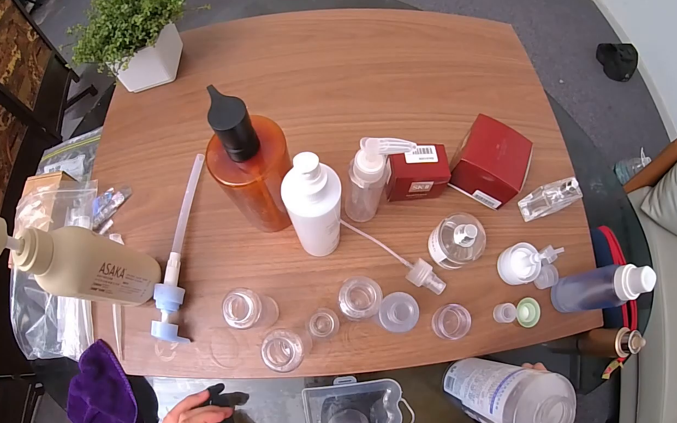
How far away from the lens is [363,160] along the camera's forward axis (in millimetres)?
276

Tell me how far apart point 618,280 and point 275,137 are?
352 mm

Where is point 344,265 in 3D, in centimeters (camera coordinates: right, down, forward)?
(0.7, 6.0, 37.1)

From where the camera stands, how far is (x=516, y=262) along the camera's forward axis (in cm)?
34.9

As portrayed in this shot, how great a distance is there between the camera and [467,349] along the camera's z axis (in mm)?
340

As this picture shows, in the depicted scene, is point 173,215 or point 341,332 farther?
point 173,215

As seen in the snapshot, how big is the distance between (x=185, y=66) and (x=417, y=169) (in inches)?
16.28

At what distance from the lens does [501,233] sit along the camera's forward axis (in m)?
0.39

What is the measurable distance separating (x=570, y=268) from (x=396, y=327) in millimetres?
299

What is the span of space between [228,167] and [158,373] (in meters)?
0.27

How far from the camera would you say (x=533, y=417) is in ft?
0.55

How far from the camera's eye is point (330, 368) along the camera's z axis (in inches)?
13.18

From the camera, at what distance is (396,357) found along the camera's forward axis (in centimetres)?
33.7

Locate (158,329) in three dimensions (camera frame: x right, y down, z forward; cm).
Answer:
(-19.9, 12.1, 31.0)

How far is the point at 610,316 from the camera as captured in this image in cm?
35.0

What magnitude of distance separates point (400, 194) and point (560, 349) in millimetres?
331

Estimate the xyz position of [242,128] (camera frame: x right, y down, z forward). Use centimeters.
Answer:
(-6.8, -6.1, 22.9)

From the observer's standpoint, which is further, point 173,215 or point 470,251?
point 173,215

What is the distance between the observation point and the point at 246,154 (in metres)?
0.25

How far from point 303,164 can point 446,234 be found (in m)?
0.19
